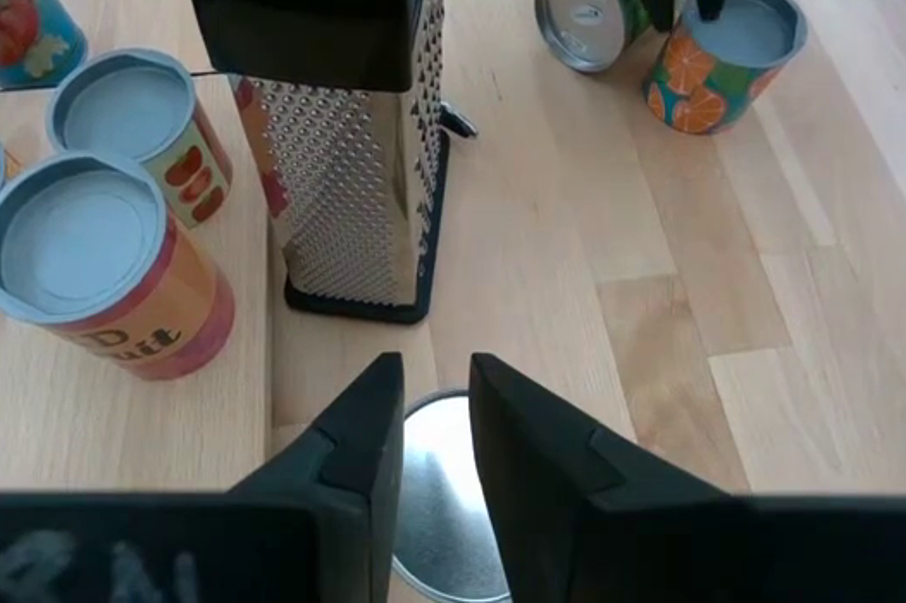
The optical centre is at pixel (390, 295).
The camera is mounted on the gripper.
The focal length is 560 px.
Question: From the gripper's fingertips, what is the position of the metal grater, in millimeters? Axes: x right, y down, z forward.
Answer: (-24, -70, 55)

